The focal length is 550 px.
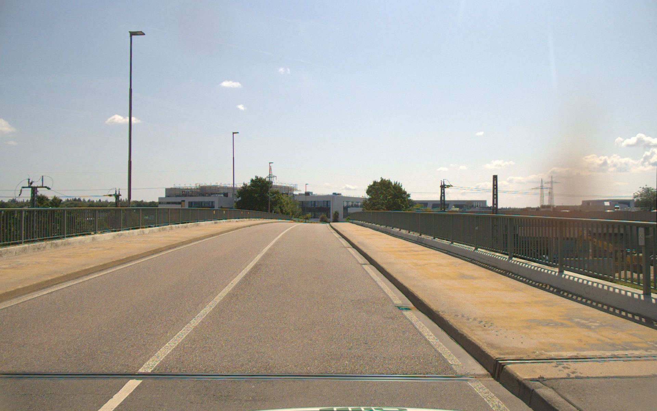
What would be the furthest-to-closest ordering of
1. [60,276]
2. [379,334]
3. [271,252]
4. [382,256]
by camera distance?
[271,252], [382,256], [60,276], [379,334]

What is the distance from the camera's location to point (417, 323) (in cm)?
733

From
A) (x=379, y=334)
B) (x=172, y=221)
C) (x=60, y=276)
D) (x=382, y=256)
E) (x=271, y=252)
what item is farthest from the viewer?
(x=172, y=221)

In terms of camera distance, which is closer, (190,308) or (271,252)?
(190,308)

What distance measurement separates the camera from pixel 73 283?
10445 millimetres

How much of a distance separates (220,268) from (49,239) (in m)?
6.23

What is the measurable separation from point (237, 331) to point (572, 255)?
590cm

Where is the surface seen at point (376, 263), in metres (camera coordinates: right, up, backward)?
(1.12, -1.54, -14.54)

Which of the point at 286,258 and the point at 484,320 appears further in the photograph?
the point at 286,258

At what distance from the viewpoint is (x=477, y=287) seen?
951 cm

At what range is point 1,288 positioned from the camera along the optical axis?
346 inches

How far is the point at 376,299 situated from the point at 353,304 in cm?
68

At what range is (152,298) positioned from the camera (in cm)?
897

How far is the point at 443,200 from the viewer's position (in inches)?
2853

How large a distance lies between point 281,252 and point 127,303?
9.29m

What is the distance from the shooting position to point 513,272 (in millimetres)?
11313

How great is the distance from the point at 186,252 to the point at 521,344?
43.6ft

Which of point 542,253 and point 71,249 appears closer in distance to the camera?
point 542,253

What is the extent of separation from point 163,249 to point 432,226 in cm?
940

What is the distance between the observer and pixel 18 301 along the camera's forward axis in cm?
851

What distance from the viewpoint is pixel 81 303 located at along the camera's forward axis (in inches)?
331

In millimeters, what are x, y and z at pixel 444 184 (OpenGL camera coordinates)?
(14359, 2258, -71751)

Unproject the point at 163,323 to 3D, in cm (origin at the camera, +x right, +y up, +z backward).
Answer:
(-217, -147, -704)
